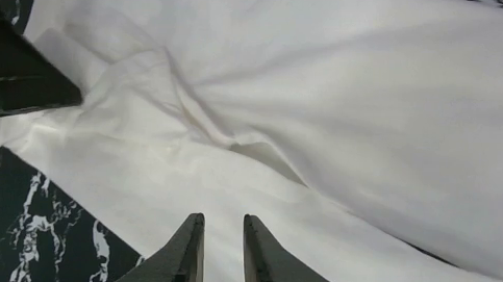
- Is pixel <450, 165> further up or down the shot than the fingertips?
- up
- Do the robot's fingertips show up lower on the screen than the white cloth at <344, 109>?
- yes
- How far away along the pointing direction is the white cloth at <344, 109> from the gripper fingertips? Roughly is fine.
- ~0.10 meters
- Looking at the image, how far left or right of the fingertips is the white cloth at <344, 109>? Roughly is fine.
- 0.07 meters right
